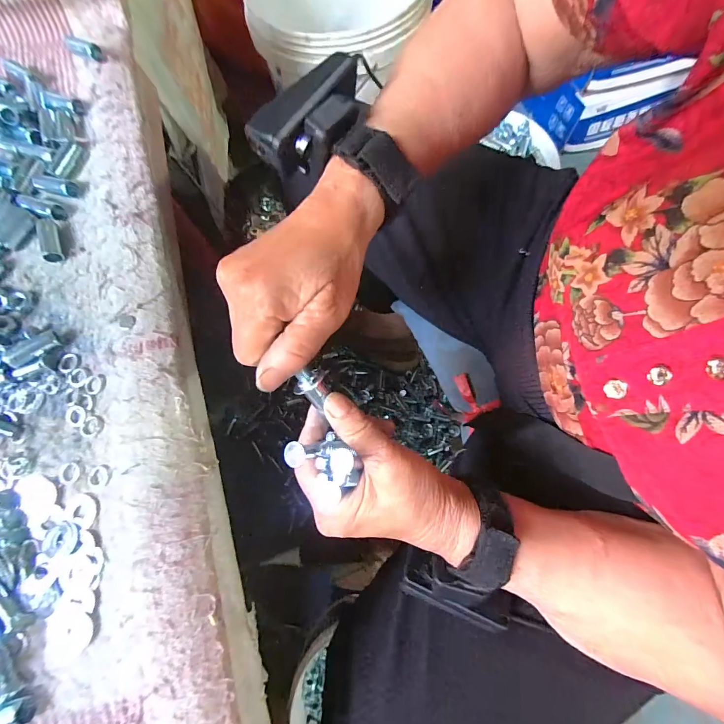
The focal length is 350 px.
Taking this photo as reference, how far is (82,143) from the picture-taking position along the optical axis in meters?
0.302

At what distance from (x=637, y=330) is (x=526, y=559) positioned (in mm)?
147

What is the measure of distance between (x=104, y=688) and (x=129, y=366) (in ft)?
0.614

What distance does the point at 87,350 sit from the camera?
260mm

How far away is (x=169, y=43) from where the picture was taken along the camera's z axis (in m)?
0.504

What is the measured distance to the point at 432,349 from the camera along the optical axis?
1.492 ft

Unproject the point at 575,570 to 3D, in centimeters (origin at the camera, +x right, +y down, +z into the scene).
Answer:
(12.5, 12.2, 20.7)

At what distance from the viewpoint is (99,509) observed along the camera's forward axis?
0.226 meters

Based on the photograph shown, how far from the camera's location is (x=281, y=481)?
68.3 centimetres

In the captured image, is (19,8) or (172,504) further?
(19,8)

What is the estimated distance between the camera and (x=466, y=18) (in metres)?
0.213

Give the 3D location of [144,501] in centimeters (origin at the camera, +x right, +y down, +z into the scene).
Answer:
(-13.6, 8.7, 22.1)

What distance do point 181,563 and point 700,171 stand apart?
0.338 m

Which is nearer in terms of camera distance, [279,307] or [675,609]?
[279,307]

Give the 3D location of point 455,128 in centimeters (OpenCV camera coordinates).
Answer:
(5.9, -14.6, 22.1)

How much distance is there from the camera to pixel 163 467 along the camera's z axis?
9.01 inches

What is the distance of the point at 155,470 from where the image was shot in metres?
0.227

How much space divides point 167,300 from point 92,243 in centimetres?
8.3

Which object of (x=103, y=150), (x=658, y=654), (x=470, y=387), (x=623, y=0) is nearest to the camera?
(x=623, y=0)

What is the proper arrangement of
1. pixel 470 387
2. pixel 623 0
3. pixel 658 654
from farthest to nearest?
pixel 470 387, pixel 658 654, pixel 623 0

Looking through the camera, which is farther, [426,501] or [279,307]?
[426,501]

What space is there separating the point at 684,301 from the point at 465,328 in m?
0.215

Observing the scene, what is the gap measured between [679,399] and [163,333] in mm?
326
